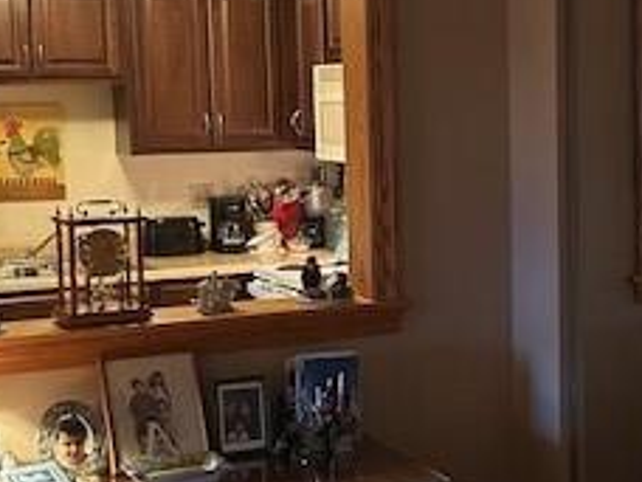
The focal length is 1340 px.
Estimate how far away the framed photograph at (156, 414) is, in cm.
320.7
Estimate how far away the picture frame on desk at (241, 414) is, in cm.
333.0
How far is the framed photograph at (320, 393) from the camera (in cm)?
338.5
